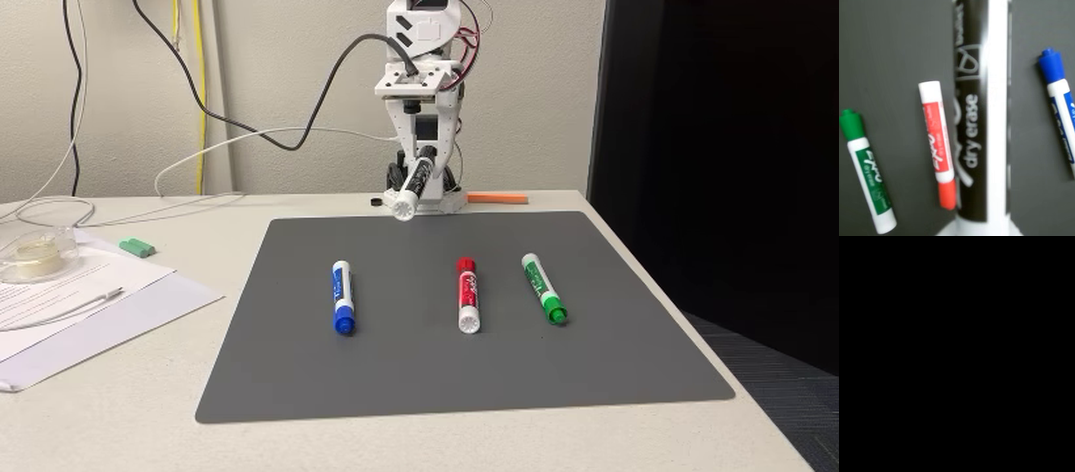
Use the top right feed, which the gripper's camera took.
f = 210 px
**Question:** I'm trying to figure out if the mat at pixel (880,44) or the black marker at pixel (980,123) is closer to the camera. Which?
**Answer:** the black marker

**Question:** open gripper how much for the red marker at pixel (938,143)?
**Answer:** 1.7 cm

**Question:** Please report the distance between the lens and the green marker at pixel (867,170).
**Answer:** 19.5 cm

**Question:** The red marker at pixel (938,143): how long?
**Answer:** 12.1 cm

